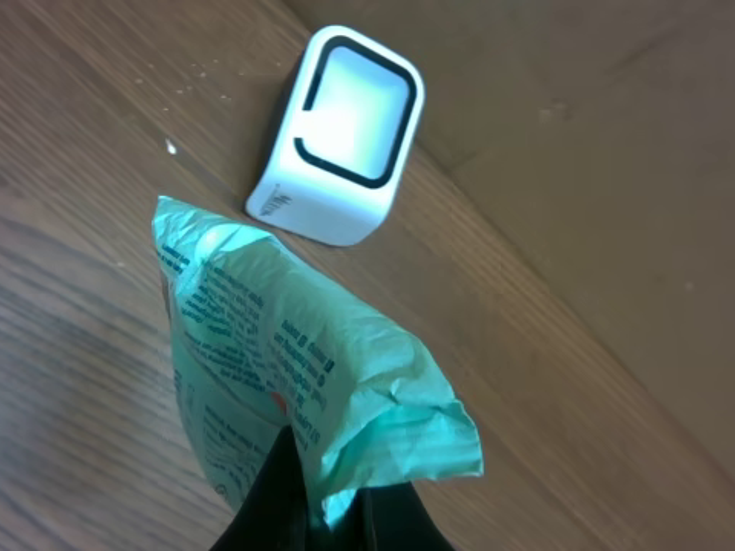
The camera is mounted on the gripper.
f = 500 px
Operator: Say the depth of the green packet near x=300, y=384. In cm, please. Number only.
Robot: 8.5
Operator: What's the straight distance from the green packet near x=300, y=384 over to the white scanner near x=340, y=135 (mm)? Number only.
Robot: 253
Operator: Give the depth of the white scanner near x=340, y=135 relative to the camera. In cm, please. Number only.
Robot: 31.4
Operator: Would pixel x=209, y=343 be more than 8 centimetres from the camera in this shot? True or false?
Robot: true
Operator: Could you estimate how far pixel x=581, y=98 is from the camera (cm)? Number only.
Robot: 34.5
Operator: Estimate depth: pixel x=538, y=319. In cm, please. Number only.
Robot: 46.7
